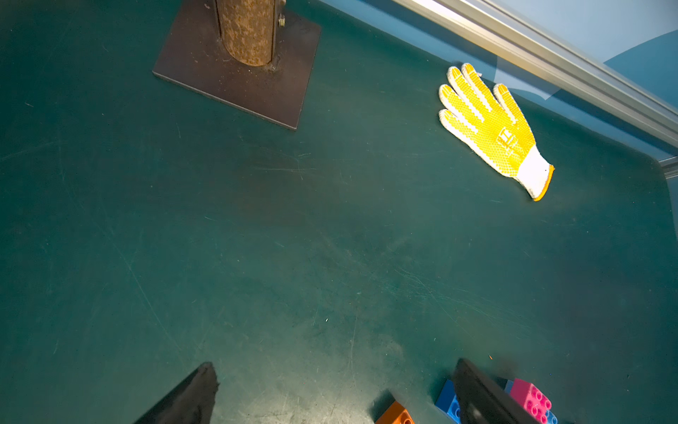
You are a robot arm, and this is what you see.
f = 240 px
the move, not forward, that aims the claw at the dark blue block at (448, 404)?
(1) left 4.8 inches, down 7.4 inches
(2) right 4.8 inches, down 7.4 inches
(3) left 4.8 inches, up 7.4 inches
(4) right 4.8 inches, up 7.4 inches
2
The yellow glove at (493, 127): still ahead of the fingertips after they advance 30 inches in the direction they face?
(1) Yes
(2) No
2
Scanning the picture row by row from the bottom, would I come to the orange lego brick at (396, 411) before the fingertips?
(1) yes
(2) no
1
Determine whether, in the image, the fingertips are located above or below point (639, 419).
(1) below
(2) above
2
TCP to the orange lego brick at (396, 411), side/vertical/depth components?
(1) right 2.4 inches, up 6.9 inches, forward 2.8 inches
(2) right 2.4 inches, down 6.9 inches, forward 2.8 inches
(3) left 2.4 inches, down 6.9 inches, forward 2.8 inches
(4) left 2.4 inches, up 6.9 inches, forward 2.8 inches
2
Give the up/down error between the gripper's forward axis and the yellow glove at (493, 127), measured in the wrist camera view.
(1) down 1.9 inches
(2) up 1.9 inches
2
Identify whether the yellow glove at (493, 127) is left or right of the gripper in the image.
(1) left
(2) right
2
